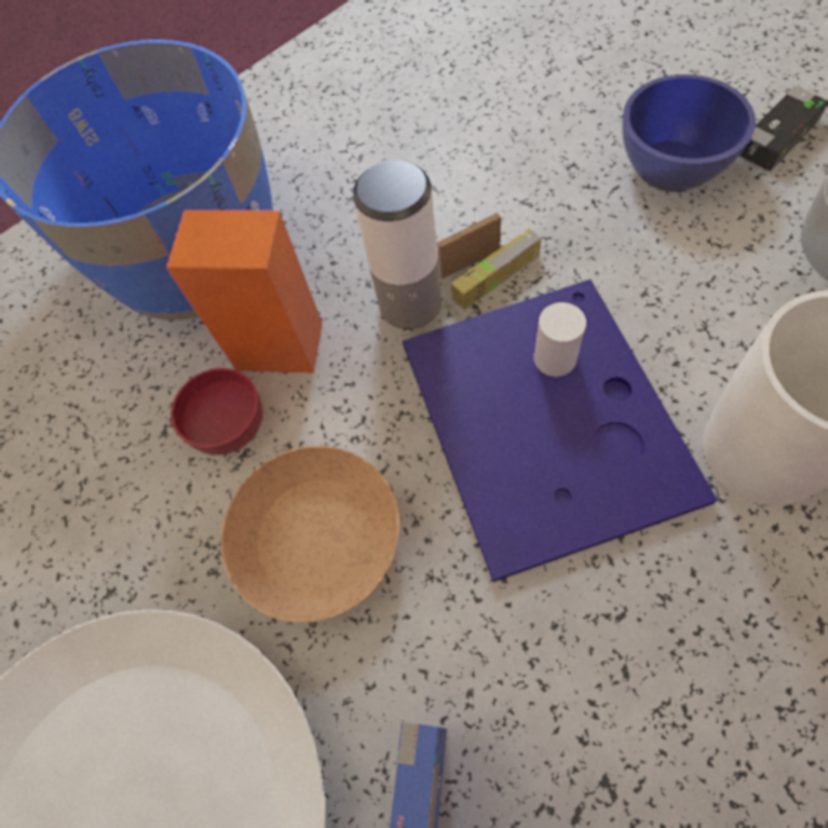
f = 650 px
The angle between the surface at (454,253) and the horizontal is 90 deg.
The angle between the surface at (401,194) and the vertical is 90 deg.
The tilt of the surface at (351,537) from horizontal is 0 deg.
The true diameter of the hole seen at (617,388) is 21 mm.
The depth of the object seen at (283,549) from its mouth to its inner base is 23 mm.
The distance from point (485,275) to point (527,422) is 128 mm.
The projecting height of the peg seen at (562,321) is 50 mm.
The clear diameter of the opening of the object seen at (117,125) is 185 mm.
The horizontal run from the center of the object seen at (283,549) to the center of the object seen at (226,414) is 128 mm.
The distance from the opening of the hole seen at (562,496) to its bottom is 4 mm.
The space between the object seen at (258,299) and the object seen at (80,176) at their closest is 9 mm.
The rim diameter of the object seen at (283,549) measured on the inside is 120 mm.
